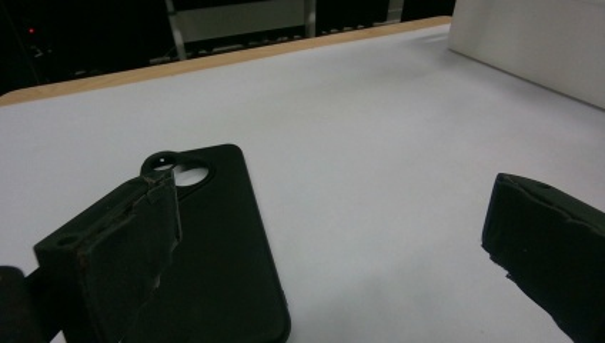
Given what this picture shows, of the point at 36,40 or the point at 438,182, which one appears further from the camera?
the point at 36,40

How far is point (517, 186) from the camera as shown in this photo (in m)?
0.078

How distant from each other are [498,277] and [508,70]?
31.9cm

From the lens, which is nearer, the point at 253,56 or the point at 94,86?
the point at 94,86

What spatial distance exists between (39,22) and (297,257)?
201.0 cm

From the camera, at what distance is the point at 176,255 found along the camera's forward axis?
170mm

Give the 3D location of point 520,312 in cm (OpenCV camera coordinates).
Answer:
(11.4, 7.3, 15.9)

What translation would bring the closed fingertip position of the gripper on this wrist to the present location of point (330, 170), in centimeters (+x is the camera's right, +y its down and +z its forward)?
(1.2, -0.7, 13.0)

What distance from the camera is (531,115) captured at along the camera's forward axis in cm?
31.4

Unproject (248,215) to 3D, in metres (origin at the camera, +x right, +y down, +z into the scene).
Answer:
(-0.033, 0.028, 0.195)

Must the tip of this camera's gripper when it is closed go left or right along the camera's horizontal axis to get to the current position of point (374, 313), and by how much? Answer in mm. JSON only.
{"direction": "right", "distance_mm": 27}

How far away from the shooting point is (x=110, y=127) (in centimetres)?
28.6

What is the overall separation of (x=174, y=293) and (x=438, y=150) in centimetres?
22.6

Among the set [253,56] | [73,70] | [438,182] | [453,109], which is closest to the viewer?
[438,182]

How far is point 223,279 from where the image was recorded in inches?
6.31

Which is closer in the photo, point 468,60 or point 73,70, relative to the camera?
point 468,60

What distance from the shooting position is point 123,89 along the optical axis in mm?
346

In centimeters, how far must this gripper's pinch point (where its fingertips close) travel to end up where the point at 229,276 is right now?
8.4

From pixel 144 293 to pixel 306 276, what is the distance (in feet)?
0.366

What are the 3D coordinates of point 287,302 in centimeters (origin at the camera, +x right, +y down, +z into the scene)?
(-0.7, 6.9, 16.2)

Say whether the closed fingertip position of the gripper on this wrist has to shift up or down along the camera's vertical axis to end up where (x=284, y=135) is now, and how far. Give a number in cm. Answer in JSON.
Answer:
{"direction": "up", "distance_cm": 3.9}

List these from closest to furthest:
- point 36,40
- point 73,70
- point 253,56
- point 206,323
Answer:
point 206,323, point 253,56, point 36,40, point 73,70

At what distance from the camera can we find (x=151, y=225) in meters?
0.076

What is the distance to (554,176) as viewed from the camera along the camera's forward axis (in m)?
0.242

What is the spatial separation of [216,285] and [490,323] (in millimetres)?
140

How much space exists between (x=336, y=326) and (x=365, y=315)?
17mm

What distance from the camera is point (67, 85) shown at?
0.397m
